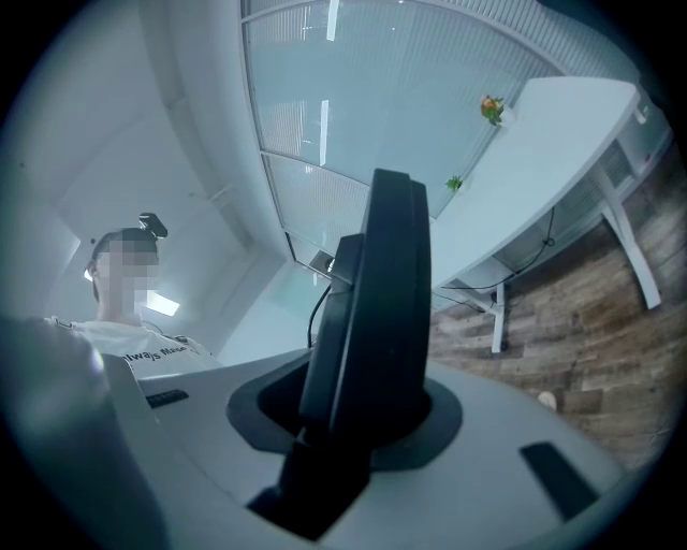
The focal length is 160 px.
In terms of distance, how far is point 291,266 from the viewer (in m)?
2.706

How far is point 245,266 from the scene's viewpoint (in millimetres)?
2633

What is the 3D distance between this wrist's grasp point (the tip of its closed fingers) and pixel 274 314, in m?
2.637

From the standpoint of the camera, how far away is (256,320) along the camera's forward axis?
2.360 meters

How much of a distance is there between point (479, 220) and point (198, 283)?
313.0 centimetres

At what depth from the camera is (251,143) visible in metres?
1.064

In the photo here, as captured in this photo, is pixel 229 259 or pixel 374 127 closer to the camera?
pixel 374 127

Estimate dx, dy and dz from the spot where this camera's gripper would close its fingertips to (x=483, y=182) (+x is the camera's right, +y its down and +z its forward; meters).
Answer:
(0.536, -0.396, 0.352)

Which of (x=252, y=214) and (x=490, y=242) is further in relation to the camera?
(x=252, y=214)

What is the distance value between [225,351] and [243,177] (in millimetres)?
2570

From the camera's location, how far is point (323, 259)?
2334 mm

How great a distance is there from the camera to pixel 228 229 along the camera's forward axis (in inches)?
84.45

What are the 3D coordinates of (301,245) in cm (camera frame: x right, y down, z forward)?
(-62.3, -37.8, 225.2)

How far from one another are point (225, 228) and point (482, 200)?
2850mm

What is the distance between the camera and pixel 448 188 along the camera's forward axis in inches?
30.41

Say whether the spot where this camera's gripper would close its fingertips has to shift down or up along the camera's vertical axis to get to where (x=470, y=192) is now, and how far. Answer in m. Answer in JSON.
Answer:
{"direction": "up", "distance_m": 0.394}

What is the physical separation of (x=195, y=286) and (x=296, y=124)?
2578mm

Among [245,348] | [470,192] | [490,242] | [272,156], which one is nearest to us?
[490,242]

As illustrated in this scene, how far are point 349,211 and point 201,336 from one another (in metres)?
3.110

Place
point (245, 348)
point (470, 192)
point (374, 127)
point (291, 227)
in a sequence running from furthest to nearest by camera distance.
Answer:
point (245, 348)
point (291, 227)
point (374, 127)
point (470, 192)

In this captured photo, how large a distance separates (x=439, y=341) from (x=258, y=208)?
2.565m

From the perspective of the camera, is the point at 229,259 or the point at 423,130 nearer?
the point at 423,130

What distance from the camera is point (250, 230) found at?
2.448 metres

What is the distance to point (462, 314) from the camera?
1281mm

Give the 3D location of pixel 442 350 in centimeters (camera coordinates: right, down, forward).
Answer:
(90.6, 72.9, 128.2)

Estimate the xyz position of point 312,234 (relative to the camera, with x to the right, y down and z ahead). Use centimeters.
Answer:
(-36.7, -42.9, 182.2)

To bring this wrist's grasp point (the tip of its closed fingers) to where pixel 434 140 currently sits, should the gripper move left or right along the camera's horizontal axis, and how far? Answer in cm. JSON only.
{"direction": "right", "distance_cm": 45.2}
